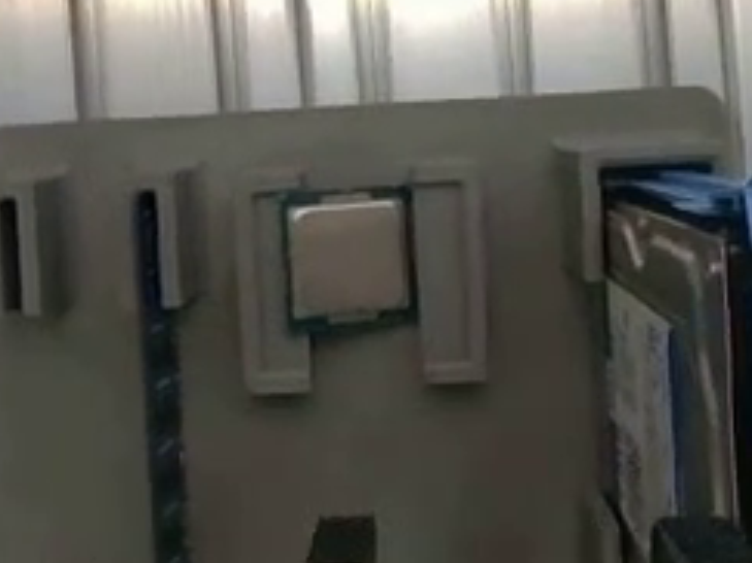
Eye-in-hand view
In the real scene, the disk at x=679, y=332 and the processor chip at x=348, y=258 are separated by 13 centimeters, point to point.
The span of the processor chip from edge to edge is 3 centimeters.
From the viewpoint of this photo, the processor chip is 33 centimeters away.
